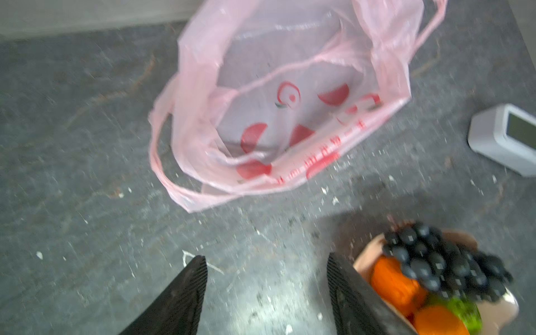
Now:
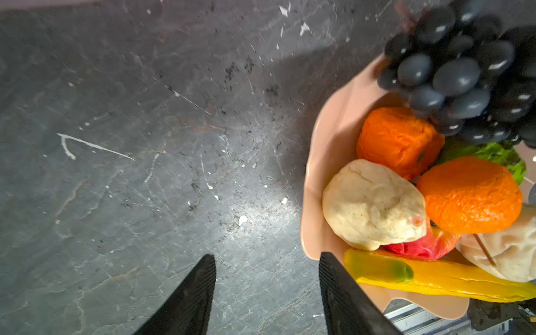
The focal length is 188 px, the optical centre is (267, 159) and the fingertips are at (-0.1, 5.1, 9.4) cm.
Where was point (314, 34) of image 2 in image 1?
[341, 204]
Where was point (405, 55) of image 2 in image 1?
[395, 244]
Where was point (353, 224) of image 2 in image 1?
out of view
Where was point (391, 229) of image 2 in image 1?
out of view
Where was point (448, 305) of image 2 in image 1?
out of view
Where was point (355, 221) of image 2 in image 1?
out of view
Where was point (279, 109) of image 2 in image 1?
[319, 247]
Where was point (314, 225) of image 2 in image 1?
out of view
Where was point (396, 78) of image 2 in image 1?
[392, 252]
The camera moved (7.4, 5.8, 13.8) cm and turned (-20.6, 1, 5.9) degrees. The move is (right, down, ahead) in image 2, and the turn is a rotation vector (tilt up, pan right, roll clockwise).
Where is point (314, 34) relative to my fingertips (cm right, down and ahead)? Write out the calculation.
Match in image 1: (341, 204)
Lens distortion: small, but non-square pixels can throw off triangulation
Depth ≈ 18.8 cm
Right of the camera ≈ 4.7 cm
Down from the camera ≈ -11.7 cm
From the fingertips = (right, down, depth) − fingertips = (4.7, -11.7, 18.8) − (-0.1, 5.1, 9.4) = (4.8, -16.8, 9.4) cm
Would the fingertips close on that exact spot? no
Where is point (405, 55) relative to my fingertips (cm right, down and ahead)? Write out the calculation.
Match in image 1: (395, 244)
Lens distortion: small, but non-square pixels can throw off triangulation
Depth ≈ 12.6 cm
Right of the camera ≈ 9.3 cm
Down from the camera ≈ -6.5 cm
From the fingertips = (right, down, depth) − fingertips = (9.3, -6.5, 12.6) − (-0.1, 5.1, 9.4) = (9.4, -11.6, 3.2) cm
Would the fingertips close on that exact spot? no
